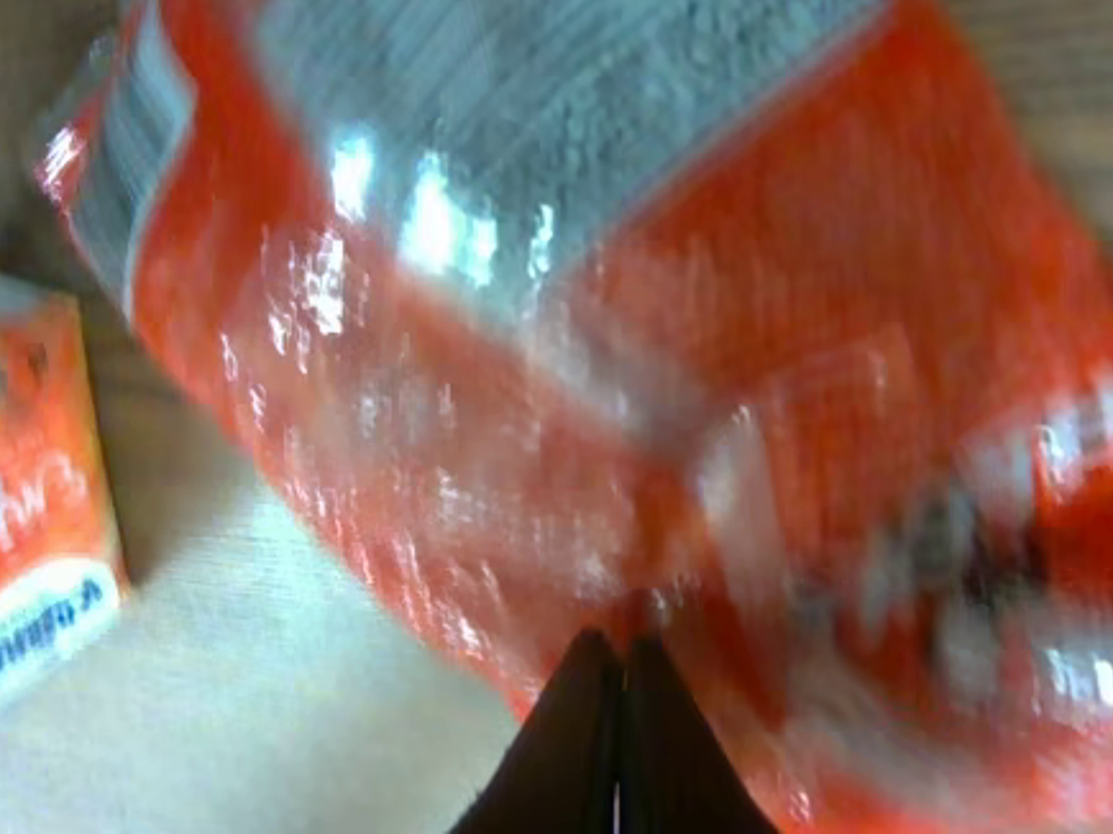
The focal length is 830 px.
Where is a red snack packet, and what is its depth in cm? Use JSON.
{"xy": [574, 223], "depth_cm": 8.1}
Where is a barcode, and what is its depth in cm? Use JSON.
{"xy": [152, 101], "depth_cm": 8.8}
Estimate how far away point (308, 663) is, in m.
0.170
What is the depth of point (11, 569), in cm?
15.1
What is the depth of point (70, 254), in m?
0.145
